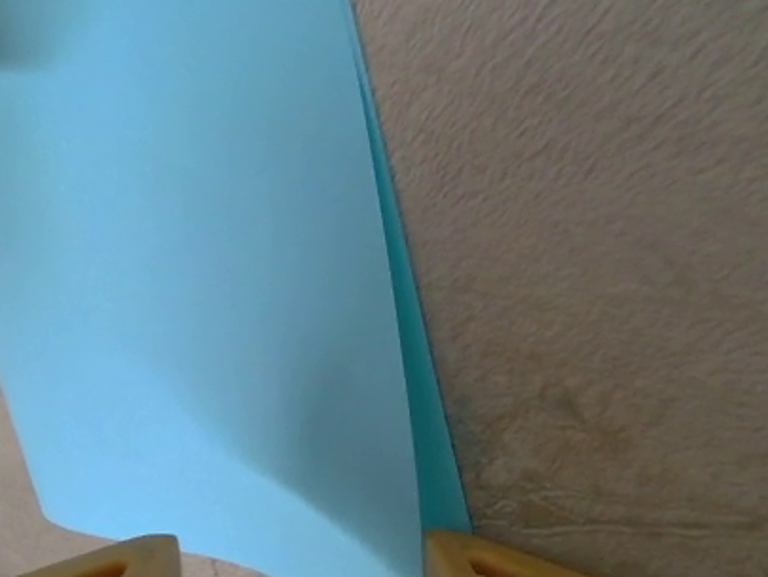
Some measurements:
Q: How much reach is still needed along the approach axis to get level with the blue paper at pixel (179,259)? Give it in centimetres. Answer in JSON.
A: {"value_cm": 2.8}
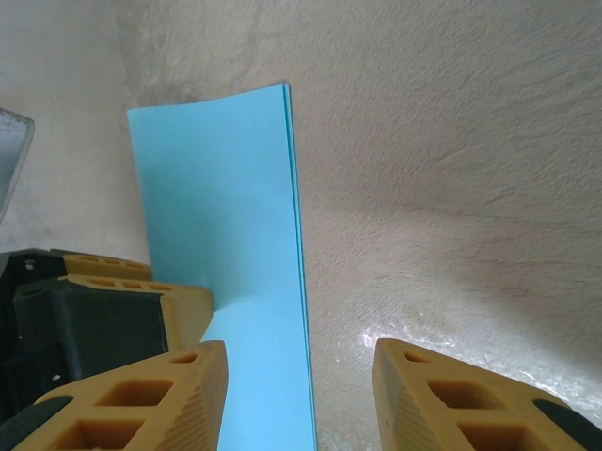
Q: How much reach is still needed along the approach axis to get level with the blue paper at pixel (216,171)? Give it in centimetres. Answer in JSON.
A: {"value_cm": 9.2}
